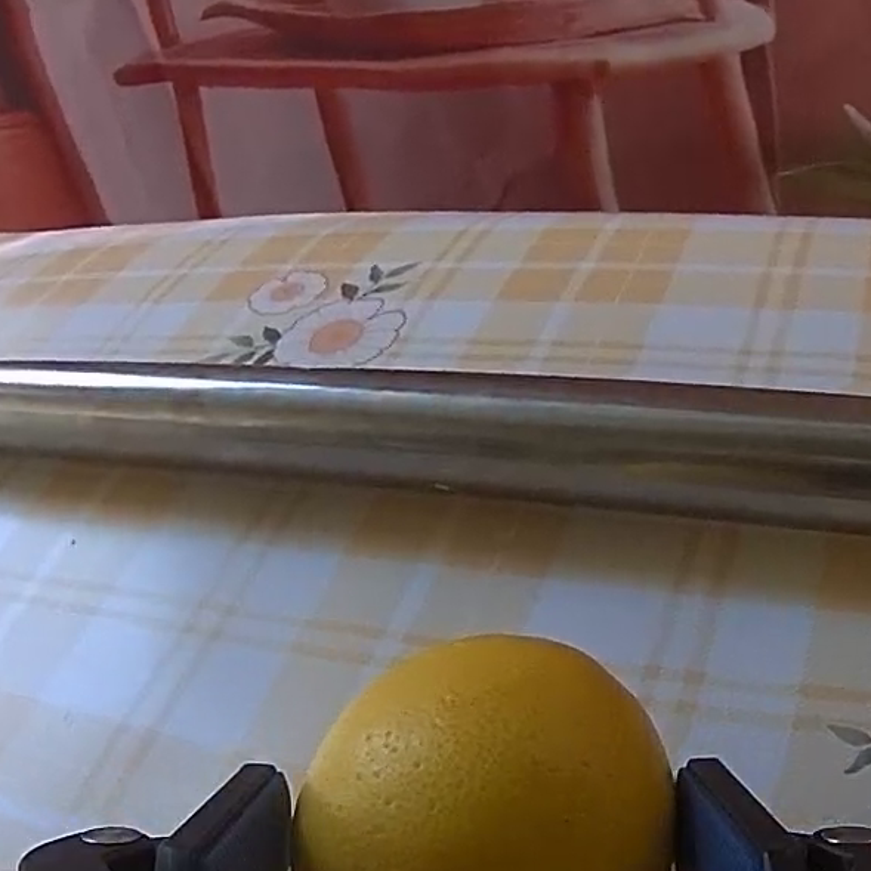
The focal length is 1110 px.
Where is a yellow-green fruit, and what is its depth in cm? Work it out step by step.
Pixel: (484, 809)
Edges: (293, 831), (670, 831)
Size in pixels = 670 − 293 = 377 px
Physical size ≈ 4.4 cm
Depth = focal length × physical size / size in pixels = 1110 × 4.4 / 377 = 13.0 cm
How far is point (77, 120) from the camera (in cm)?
82.8
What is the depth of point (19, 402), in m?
0.310
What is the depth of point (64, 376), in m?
0.303
